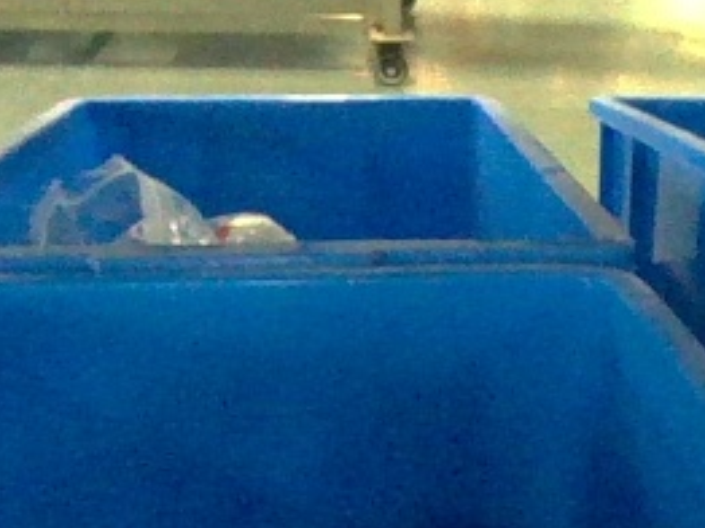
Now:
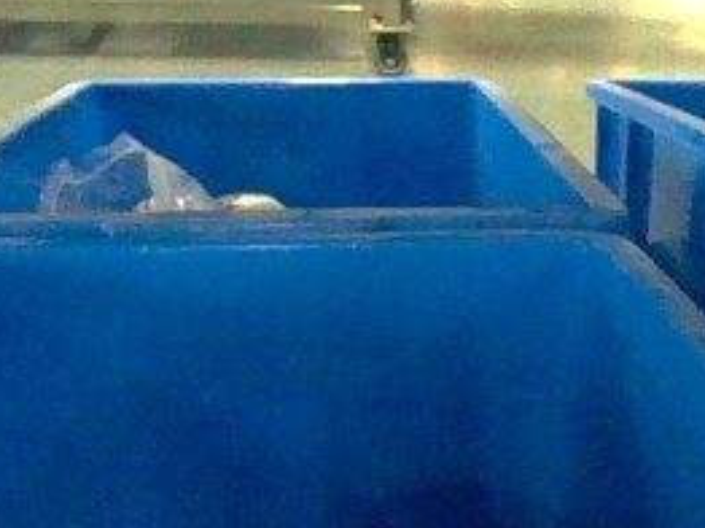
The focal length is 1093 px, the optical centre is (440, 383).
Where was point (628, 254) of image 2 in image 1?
[634, 291]
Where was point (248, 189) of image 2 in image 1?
[244, 209]
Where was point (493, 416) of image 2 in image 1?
[494, 456]
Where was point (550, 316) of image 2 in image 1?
[553, 354]
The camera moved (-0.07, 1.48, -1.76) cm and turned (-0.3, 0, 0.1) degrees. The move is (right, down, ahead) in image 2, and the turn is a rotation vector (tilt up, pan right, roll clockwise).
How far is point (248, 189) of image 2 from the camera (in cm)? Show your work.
In image 1: (244, 209)
Lens distortion: small
Corrected for the turn = (244, 209) rotated by (0.3, 0, -0.1) degrees = (244, 203)
Shift in y = 203 - 189 = 14 px
Pixels from centre = 203 - 383 = -180 px
Depth = (focal length × move down - pixels from centre × move ahead) / shift = (1093 × 1.48 - (-180) × (-1.76)) / 14 = (1617.64 - 316.8) / 14 = 1300.84 / 14 = 92.9 cm
